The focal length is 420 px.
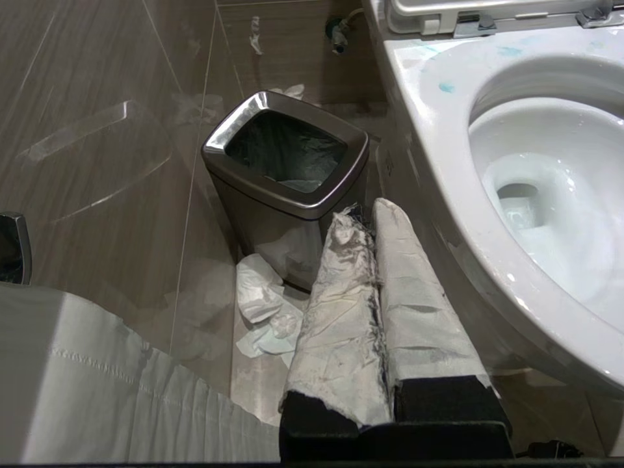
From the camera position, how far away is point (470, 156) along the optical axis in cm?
45.1

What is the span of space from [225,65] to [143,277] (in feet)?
2.23

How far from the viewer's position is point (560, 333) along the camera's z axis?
1.119 ft

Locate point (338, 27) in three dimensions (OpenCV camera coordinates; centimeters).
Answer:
(5.9, -44.4, 91.0)

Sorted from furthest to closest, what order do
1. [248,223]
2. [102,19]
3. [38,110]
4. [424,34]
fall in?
[248,223] > [424,34] > [102,19] > [38,110]

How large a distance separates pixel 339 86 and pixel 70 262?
88.0 cm

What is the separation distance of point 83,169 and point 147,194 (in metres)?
0.12

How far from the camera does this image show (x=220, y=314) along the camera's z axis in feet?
2.29

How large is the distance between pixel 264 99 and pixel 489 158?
36.7 cm

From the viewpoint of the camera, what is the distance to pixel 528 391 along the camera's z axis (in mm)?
639

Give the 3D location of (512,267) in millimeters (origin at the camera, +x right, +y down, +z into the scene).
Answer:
(183, 30, 375)

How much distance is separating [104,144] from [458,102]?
0.38m

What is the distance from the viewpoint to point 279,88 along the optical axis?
42.98 inches

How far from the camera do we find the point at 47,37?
335 mm

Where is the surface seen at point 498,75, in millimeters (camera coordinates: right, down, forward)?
(229, -193, 507)

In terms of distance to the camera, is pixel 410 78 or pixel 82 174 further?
pixel 410 78

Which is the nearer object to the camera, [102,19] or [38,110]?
[38,110]

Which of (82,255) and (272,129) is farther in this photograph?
(272,129)

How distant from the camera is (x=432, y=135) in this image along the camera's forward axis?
47.0 centimetres

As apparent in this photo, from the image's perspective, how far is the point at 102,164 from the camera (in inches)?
15.43

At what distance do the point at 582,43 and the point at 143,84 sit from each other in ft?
1.76

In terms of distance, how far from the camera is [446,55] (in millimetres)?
526

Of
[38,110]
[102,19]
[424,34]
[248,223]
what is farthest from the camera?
[248,223]
